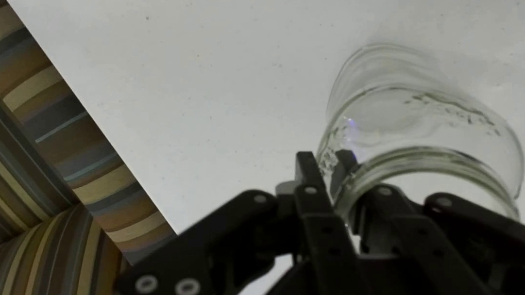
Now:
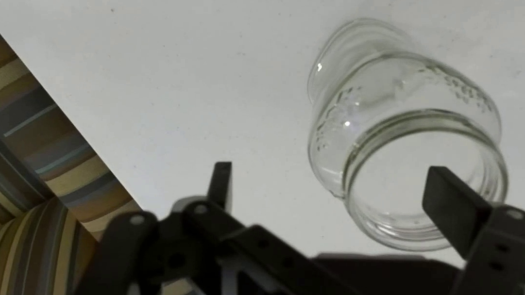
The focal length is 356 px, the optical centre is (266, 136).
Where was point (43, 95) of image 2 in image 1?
[75, 103]
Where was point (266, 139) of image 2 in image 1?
hidden
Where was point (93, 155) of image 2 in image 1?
[119, 165]
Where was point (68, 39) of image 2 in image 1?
[101, 47]
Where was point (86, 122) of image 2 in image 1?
[116, 132]
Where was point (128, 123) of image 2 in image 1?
[157, 133]
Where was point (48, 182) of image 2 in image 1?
[75, 189]
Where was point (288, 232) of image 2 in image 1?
hidden
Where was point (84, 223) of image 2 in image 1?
[108, 233]
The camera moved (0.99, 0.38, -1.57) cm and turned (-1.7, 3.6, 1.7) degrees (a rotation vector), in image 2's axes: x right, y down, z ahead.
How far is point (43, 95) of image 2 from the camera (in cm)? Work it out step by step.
Match in image 1: (75, 103)
Lens distortion: small
With the camera's turn undone = (75, 103) rotated by (1.7, -3.6, -1.7) degrees = (43, 97)
Parallax in y = 97 − 95 = 2 px, too small to triangulate
Depth by eye ≈ 39.5 cm
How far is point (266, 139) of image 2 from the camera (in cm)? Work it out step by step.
Match in image 1: hidden, so can't triangulate
Depth by eye ≈ 32.5 cm
